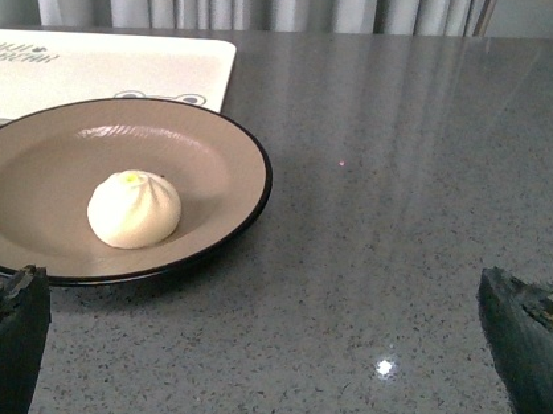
If you want to line up with the black-rimmed beige plate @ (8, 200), is it a left or a right move?
left
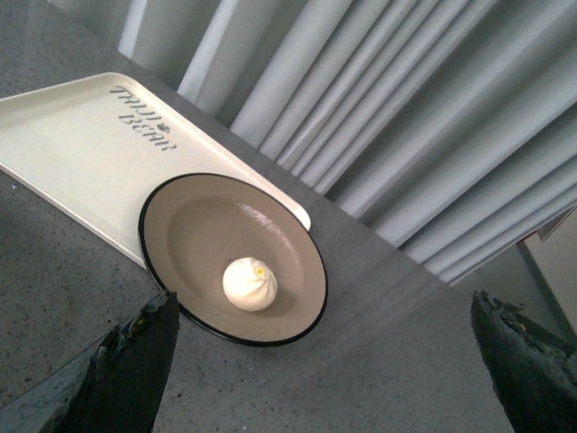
If you want to line up with the black-rimmed beige plate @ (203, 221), is it a left or a right move?
left
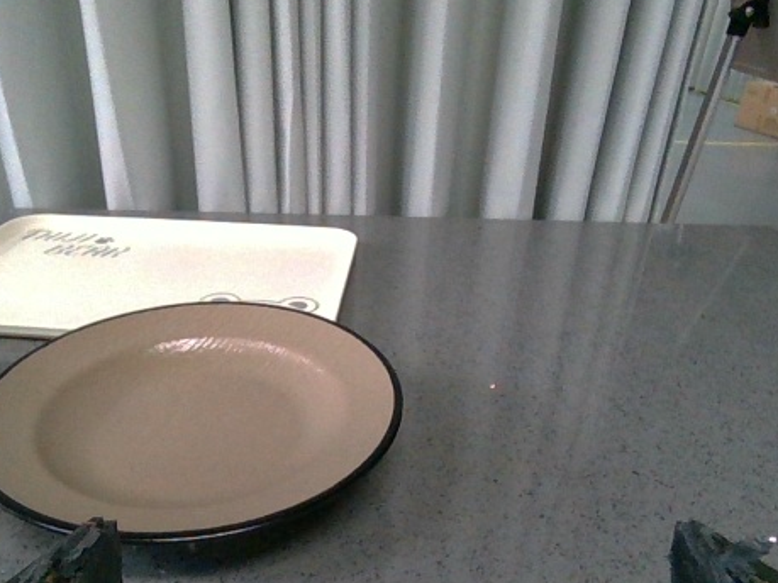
If you want to line up with the black-rimmed beige plate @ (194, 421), is it a left or a right move?
left
